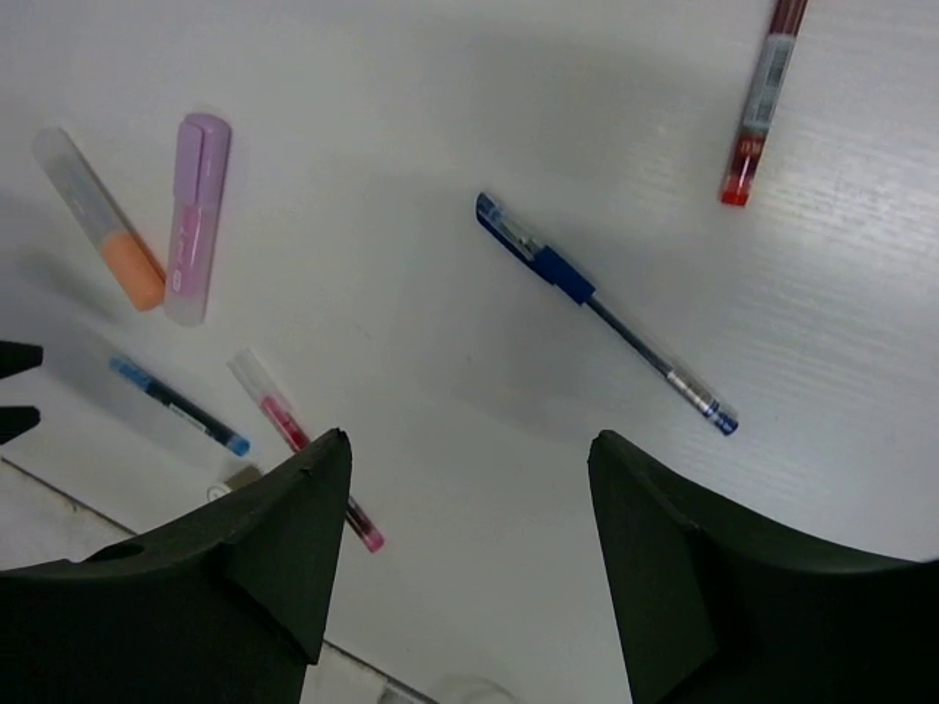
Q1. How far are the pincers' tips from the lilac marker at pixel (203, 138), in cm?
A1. about 24 cm

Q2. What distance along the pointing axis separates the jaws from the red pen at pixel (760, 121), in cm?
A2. about 12 cm

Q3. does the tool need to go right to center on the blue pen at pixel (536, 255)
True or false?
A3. true

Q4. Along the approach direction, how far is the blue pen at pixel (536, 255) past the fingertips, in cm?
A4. about 12 cm

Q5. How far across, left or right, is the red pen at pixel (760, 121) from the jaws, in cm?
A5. right by 10 cm

